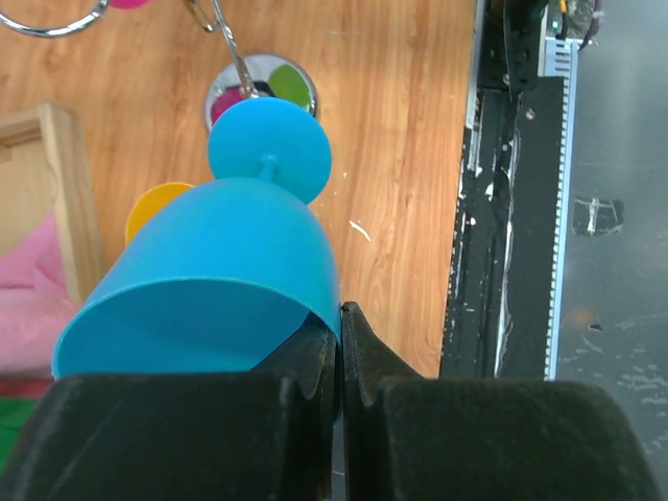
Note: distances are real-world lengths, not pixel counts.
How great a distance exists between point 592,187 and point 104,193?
1.982 feet

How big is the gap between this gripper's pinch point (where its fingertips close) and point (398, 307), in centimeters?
34.2

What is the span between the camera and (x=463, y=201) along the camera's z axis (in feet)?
1.61

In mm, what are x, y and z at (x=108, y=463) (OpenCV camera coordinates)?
(-17, 16, 30)

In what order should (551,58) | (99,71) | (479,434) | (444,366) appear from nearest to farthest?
(479,434) → (444,366) → (551,58) → (99,71)

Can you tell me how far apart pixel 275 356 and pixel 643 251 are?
0.53m

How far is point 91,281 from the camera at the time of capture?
47.6 centimetres

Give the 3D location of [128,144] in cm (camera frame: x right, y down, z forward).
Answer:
(-27.5, -14.2, 52.5)

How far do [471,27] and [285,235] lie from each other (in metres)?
0.52

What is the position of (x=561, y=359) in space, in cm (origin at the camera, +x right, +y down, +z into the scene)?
(25.1, 12.0, 46.0)

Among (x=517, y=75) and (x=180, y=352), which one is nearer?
(x=180, y=352)

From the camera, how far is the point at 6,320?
14.57 inches

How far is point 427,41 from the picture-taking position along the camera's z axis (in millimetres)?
517

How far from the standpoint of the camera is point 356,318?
0.388 ft

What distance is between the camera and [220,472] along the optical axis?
0.03m

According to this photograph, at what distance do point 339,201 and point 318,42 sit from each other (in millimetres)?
214

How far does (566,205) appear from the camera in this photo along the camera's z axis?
480 millimetres

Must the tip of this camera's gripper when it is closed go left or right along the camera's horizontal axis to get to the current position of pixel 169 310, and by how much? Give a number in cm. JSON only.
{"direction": "left", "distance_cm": 6.3}

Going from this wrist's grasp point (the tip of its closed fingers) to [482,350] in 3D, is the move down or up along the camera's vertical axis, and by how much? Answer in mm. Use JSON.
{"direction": "down", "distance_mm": 92}

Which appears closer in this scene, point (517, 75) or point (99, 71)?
point (517, 75)

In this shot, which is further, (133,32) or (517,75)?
(133,32)

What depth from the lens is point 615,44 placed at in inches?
19.66

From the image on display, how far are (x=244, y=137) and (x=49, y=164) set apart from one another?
37.2 cm

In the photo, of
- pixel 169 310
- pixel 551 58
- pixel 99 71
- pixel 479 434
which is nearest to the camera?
pixel 479 434

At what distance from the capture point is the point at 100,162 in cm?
52.5

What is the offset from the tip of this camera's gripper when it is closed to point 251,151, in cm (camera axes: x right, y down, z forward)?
(-5.2, -7.9, 9.0)

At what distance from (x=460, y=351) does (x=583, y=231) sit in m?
0.20
